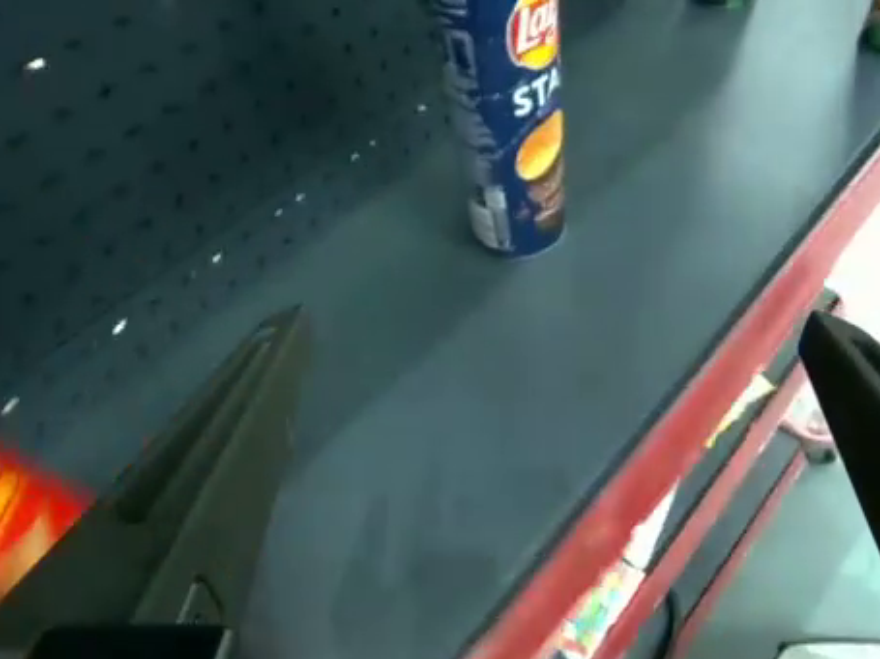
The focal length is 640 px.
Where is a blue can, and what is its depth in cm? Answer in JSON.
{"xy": [513, 134], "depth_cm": 36.3}
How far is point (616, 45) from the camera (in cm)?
63.0
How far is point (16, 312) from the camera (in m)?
0.35
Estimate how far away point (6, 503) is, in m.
0.24
